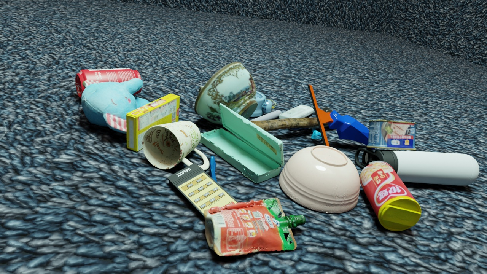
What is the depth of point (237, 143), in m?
0.658
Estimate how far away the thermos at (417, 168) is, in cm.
74.6
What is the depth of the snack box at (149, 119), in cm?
72.0
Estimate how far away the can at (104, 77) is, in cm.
86.2
